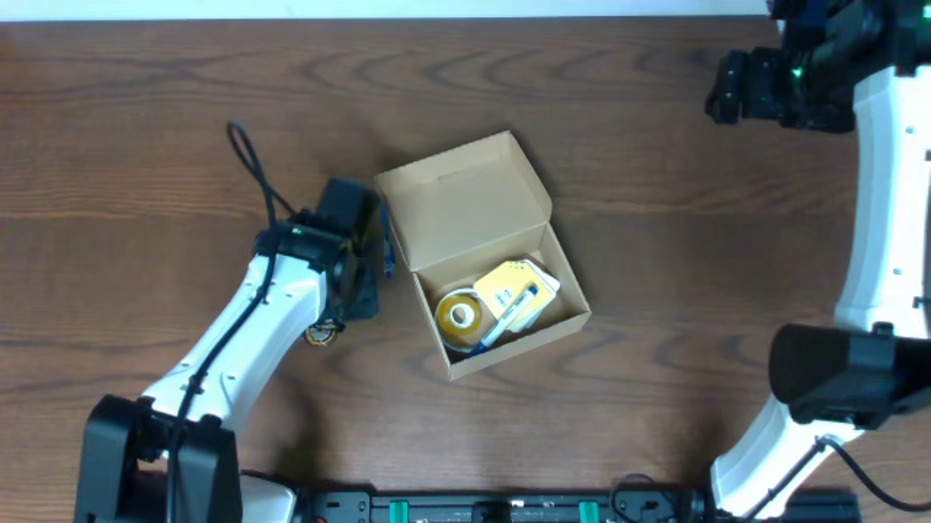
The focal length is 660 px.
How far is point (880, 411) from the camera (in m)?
0.497
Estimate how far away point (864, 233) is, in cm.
46.3
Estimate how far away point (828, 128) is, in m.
0.625
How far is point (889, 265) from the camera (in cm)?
43.3
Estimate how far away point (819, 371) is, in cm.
46.3
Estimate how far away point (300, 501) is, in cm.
69.4
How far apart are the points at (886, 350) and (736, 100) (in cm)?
29.6
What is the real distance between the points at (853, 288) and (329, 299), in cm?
41.7
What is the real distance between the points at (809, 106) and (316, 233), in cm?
45.0
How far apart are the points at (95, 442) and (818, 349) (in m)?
0.487
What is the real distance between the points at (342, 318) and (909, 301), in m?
0.545
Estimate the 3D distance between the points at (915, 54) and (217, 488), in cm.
52.9
